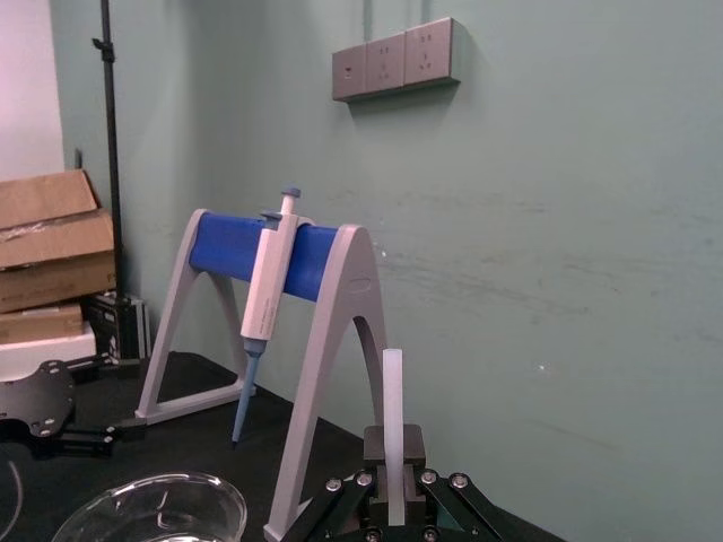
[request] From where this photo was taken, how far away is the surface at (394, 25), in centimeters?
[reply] 77.8 cm
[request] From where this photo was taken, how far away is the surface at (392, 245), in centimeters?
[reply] 83.1 cm
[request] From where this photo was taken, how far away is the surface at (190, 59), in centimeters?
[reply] 126.5 cm
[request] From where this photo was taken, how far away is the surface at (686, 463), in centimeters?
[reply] 55.1 cm
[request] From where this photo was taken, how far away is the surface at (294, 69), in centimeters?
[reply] 96.7 cm
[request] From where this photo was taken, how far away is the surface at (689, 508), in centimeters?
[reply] 55.5 cm
